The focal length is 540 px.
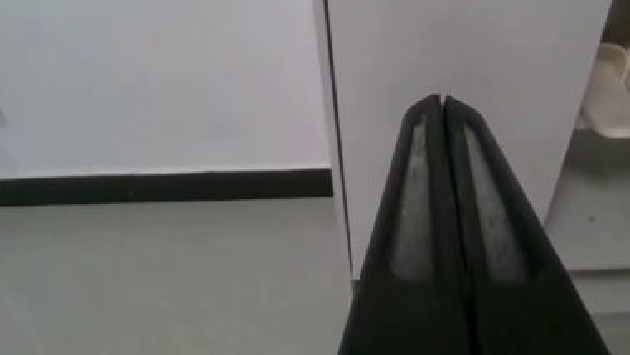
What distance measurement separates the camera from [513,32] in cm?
44.4

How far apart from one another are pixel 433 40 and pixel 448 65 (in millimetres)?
30

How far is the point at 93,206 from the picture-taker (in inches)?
41.68

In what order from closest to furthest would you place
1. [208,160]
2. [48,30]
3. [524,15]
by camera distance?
[524,15] → [48,30] → [208,160]

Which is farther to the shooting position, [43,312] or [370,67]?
[43,312]

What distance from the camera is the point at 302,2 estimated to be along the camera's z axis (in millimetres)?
734

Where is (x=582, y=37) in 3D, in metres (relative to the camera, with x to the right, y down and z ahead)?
(0.234, -0.123, 0.445)

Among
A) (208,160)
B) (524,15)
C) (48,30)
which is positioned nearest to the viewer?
(524,15)

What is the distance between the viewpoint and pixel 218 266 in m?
0.951

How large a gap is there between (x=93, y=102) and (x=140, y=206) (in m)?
0.231

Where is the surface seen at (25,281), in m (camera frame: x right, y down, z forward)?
(-0.462, 0.165, 0.977)

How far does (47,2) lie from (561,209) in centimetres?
77.0

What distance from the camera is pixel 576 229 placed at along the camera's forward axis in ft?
2.476

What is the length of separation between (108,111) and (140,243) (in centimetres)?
23.4

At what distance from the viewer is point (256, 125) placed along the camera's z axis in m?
0.909

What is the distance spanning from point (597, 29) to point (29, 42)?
29.43 inches

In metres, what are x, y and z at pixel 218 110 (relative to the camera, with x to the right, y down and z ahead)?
(-0.150, -0.107, 0.891)

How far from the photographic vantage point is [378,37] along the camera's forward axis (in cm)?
45.4

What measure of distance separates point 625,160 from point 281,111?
0.563 m

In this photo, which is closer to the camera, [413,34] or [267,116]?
[413,34]

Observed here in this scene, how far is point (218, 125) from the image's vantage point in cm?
91.2

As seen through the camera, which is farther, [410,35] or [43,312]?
[43,312]

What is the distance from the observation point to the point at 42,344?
0.903 meters
